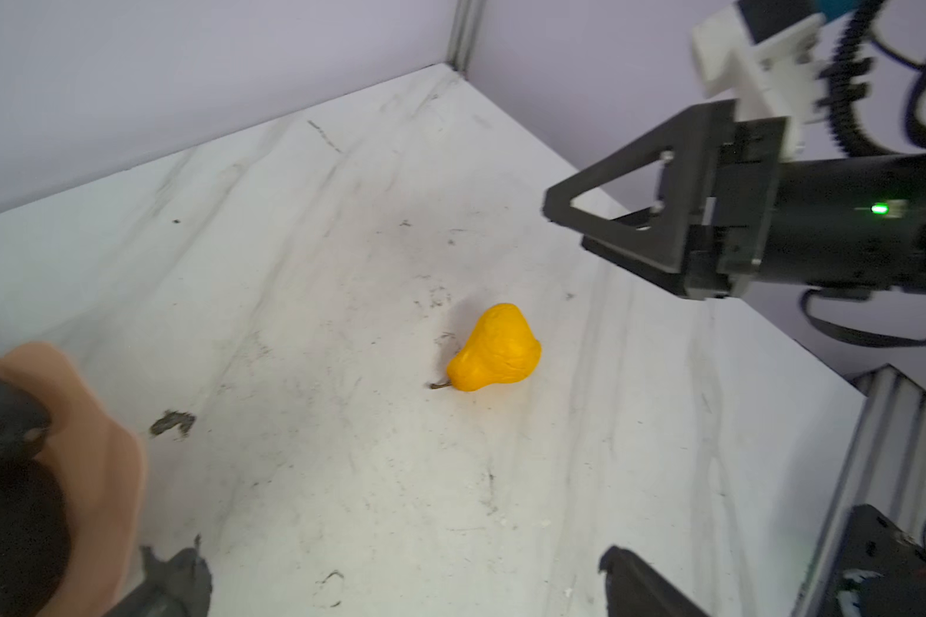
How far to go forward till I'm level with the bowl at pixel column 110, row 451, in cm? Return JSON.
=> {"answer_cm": 14.1}
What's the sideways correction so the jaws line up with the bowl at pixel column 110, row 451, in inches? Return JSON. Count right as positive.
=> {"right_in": -7.8}
